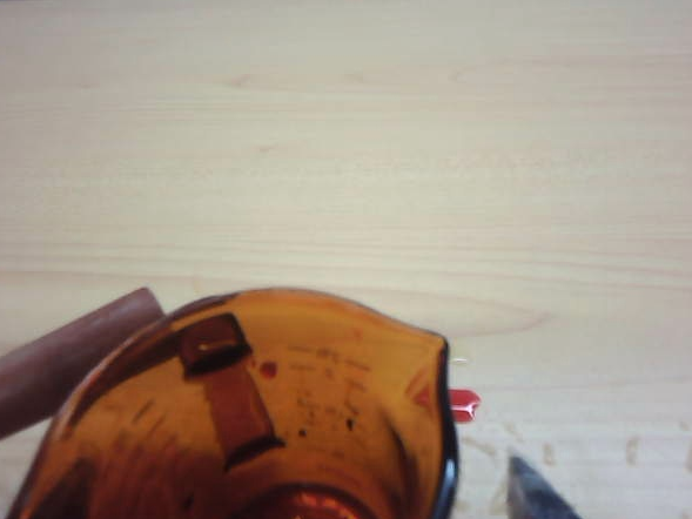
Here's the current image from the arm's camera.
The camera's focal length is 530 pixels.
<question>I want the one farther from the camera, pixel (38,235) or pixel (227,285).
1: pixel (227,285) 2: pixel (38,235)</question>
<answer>2</answer>
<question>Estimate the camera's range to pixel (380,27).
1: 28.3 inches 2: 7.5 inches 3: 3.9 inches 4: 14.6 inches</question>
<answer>4</answer>
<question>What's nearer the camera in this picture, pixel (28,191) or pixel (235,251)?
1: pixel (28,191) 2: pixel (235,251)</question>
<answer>2</answer>
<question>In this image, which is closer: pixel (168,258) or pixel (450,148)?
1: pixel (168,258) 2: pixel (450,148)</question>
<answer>1</answer>
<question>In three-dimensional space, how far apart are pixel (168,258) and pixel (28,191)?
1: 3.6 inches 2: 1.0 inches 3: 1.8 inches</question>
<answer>1</answer>
